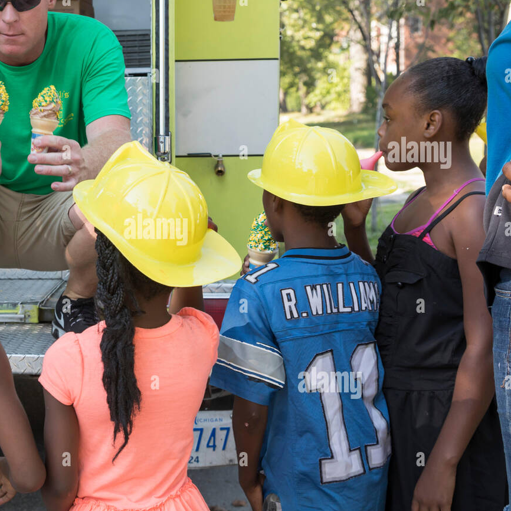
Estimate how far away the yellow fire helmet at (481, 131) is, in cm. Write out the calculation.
Edge pixels: (483, 120), (483, 143)
Real size ≈ 9.4 cm
Size in pixels = 143 − 120 = 23 px
Focal length ≈ 750 px
Depth = focal length × real size / size in pixels = 750 × 9.4 / 23 = 306.5 cm
